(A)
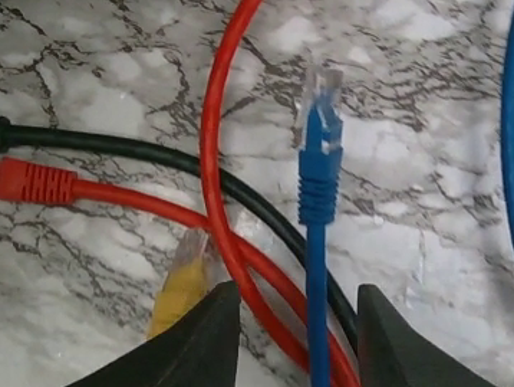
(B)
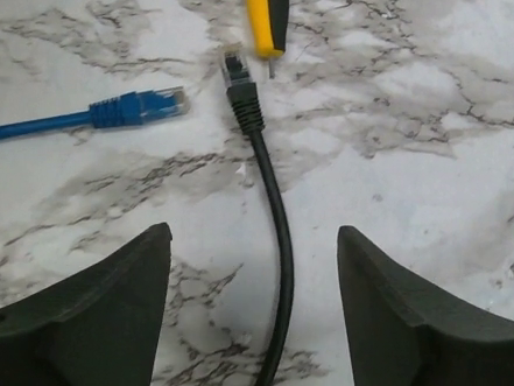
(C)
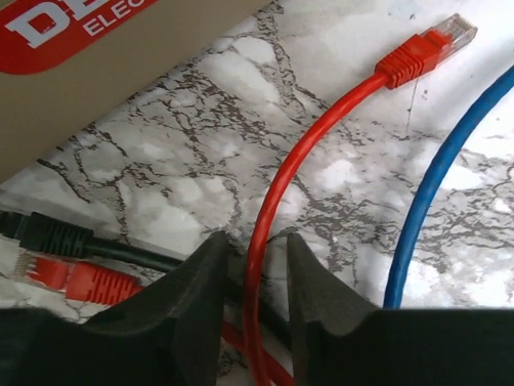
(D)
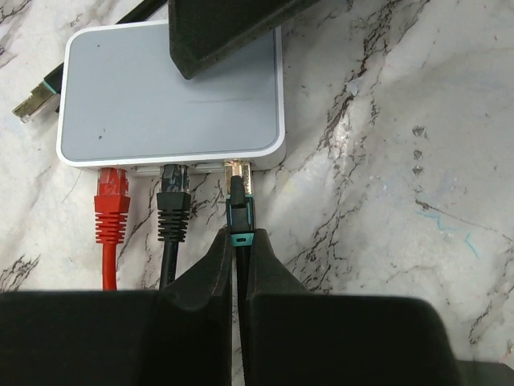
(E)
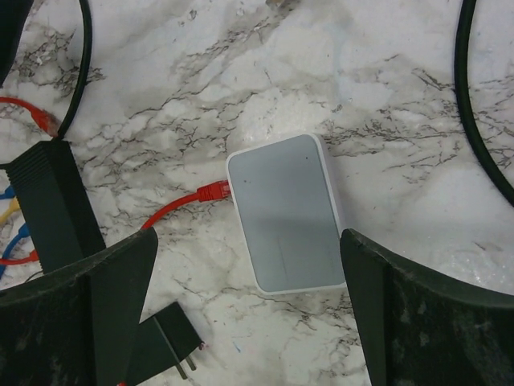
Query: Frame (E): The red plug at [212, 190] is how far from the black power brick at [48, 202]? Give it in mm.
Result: 176
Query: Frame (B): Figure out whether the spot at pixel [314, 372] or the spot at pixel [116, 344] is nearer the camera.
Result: spot at pixel [116, 344]
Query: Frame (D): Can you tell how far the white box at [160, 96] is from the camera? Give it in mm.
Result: 137
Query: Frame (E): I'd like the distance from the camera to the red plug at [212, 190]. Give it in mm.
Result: 237
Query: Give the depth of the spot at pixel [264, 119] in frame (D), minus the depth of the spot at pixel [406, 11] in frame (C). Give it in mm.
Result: -33
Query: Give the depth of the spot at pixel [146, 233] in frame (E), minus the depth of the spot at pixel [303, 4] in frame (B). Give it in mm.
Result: -100
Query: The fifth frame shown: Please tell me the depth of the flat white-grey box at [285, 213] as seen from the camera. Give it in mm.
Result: 211
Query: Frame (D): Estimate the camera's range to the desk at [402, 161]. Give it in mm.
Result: 148
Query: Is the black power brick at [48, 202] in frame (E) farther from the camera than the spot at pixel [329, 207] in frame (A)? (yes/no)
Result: yes
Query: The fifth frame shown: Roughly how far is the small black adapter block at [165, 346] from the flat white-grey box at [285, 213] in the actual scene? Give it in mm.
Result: 151
